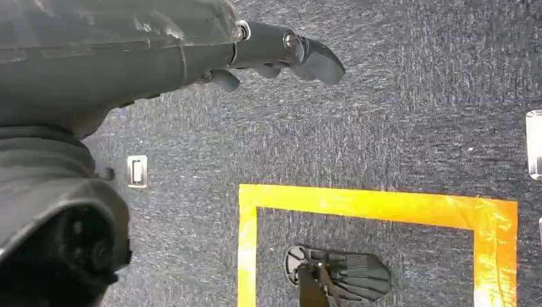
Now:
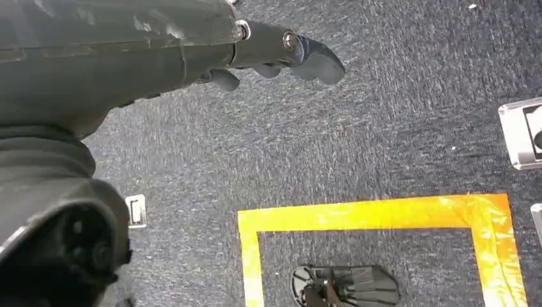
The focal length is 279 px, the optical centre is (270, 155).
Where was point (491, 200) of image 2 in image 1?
[500, 206]
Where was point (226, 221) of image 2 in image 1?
[227, 192]
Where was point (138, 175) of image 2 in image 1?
[142, 135]
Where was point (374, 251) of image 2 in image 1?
[371, 240]
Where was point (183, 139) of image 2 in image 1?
[191, 105]
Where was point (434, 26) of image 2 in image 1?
[474, 16]
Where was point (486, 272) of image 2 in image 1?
[480, 274]
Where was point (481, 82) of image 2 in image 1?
[513, 84]
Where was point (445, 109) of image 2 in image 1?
[470, 107]
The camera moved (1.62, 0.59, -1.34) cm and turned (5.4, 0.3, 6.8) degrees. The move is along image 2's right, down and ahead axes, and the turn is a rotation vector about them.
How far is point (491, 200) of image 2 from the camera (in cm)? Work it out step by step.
Same point in image 1: (500, 206)
Lens distortion: small
With the camera's turn undone = (500, 206) rotated by (-5.4, -0.3, -6.8) degrees = (508, 205)
Shift in x = 508 - 491 = 17 px
Pixels from centre = 508 - 270 = 238 px
Depth = (focal length * move right - pixels from centre * move ahead) / shift = (279 * 1.62 - 238 * (-1.34)) / 17 = (451.98 - (-318.92)) / 17 = 770.9 / 17 = 45.3 cm
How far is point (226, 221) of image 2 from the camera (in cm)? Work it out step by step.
Same point in image 1: (227, 192)
Lens distortion: small
With the camera's turn undone = (227, 192) rotated by (-5.4, -0.3, -6.8) degrees = (231, 224)
Shift in x = 231 - 226 = 5 px, too small to triangulate
Estimated depth ≈ 77.9 cm
